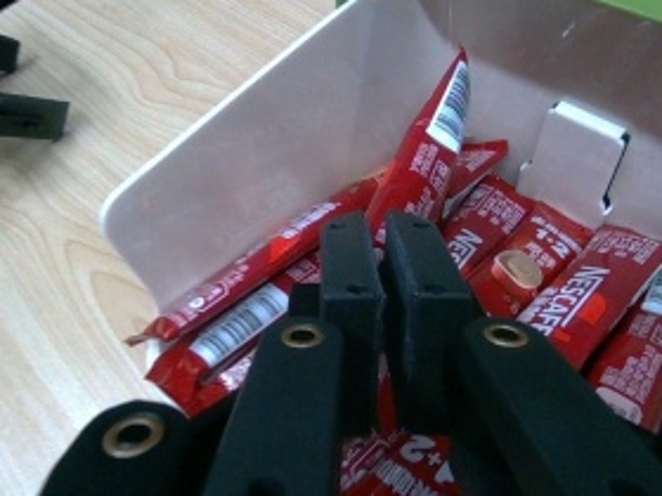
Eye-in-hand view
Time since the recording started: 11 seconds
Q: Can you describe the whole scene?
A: A black gripper reaches over an open box holding many red Nescafe stick packets. The box has a pale interior and sits on a light wood-grain surface. Part of a dark object shows at the upper left edge.
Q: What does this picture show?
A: It shows a robot-style gripper above an open box of coffee stick packets on a table.
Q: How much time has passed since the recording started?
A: 11 seconds have passed since the recording started.
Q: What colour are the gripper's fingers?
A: The gripper's fingers are black.
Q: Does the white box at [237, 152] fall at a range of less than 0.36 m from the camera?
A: yep
